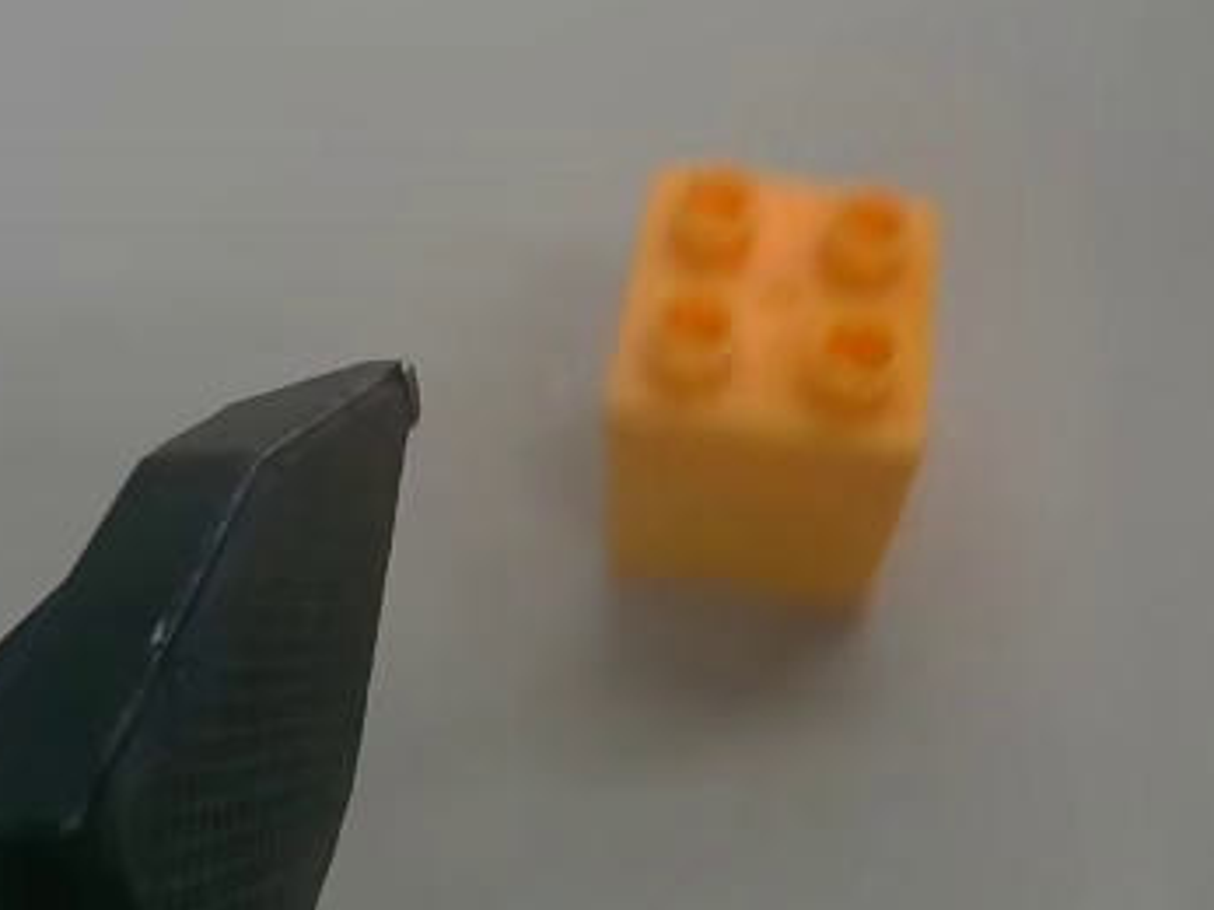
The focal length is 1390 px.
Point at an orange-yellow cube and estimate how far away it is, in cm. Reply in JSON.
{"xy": [774, 376], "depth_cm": 13.0}
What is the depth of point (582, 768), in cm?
12.9
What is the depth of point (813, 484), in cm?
13.1
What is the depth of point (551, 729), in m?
0.131
